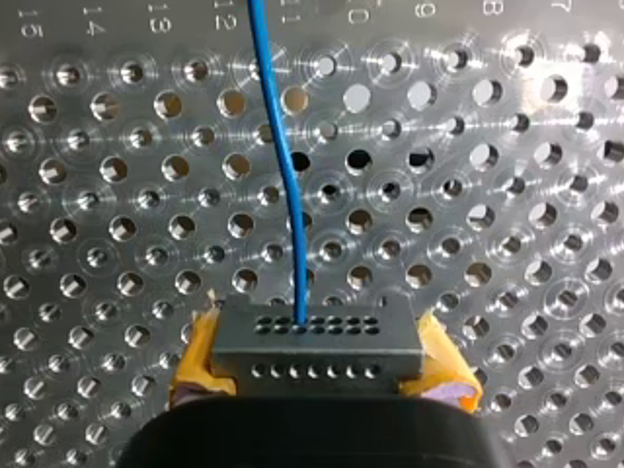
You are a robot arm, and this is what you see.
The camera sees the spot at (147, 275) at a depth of 20 centimetres.
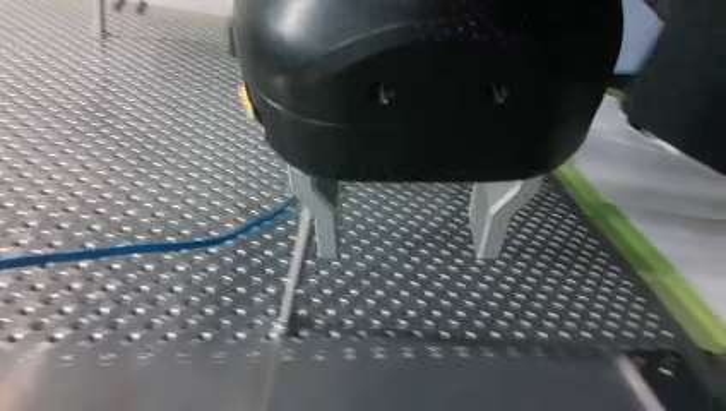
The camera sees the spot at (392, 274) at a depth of 41 centimetres.
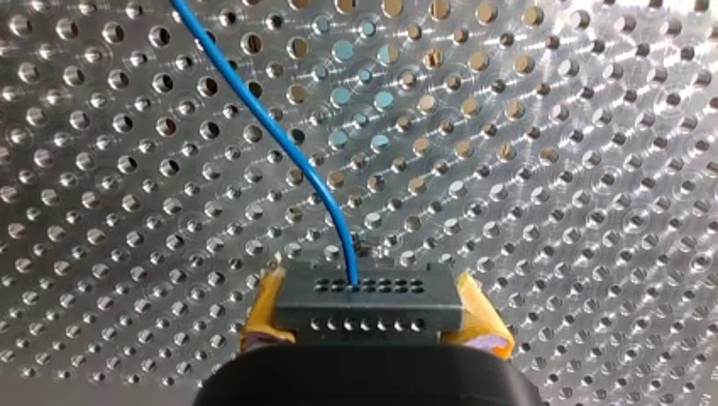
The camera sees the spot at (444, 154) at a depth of 24 centimetres.
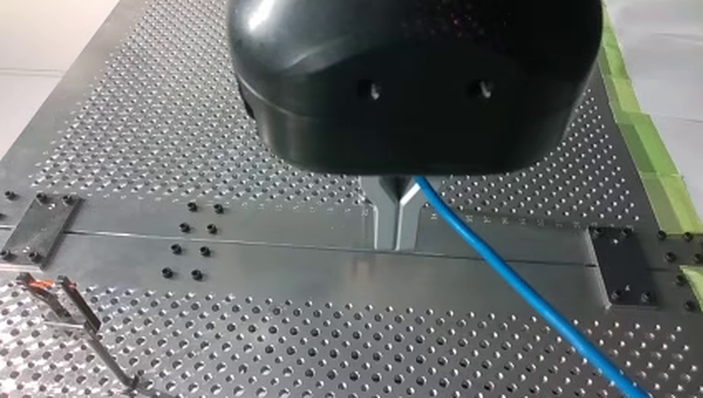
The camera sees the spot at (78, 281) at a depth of 51 centimetres.
